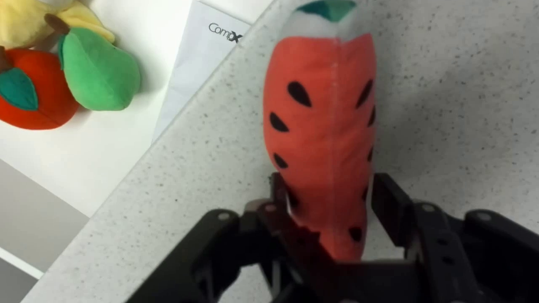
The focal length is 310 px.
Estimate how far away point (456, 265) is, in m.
0.09
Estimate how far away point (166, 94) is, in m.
0.34
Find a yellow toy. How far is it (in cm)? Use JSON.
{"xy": [25, 30], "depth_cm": 26.6}
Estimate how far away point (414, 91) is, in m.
0.17
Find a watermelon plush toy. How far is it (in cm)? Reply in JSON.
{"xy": [318, 89], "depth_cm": 11.3}
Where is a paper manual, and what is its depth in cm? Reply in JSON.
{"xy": [214, 32], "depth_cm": 30.4}
